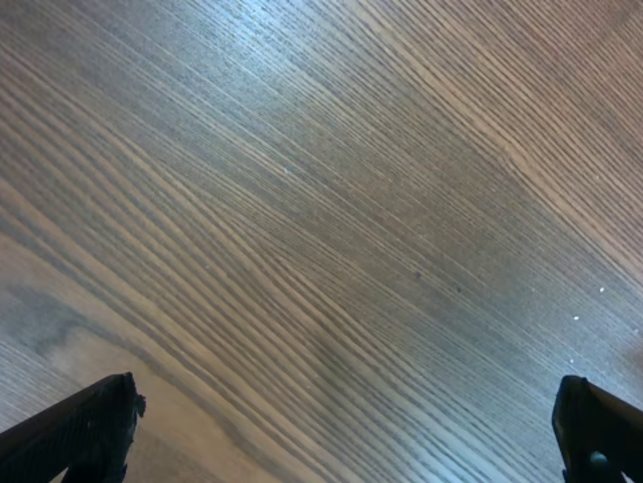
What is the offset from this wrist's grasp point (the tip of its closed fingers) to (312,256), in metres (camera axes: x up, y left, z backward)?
(0.025, 0.010, -0.161)

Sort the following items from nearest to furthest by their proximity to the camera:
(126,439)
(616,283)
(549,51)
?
(126,439) → (549,51) → (616,283)

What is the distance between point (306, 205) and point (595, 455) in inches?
7.55

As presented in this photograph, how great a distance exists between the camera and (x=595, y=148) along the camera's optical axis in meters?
0.227

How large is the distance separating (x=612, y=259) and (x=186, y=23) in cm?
27.0

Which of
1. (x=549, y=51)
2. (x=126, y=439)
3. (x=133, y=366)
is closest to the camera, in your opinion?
(x=126, y=439)

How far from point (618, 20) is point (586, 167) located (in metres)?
0.075

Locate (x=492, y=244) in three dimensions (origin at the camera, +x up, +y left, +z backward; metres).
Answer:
(-0.002, -0.099, -0.245)

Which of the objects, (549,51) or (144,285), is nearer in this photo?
(549,51)

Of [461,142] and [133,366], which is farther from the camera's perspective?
[133,366]

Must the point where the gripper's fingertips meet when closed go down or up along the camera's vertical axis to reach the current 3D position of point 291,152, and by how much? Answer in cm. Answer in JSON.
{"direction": "up", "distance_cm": 8.3}

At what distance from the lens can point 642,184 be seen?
230mm

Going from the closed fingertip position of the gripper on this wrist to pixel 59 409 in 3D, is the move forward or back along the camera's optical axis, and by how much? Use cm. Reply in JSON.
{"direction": "back", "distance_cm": 1.7}

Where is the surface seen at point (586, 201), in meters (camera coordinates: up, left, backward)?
(0.022, -0.149, -0.234)

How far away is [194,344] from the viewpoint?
0.277m

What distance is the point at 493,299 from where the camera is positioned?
0.830 feet

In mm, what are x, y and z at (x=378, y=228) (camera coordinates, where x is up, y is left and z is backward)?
(7, -33, -249)

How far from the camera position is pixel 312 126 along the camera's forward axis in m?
0.239

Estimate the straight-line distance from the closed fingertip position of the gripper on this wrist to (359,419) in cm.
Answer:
20.3

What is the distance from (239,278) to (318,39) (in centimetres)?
14.1

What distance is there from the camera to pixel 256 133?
0.795 ft

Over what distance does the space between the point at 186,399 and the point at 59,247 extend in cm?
12.2

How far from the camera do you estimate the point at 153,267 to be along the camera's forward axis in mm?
267

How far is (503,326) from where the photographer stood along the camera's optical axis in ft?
0.842

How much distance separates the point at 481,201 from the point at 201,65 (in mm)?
170

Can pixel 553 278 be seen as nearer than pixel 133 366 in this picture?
Yes

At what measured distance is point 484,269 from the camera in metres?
0.249
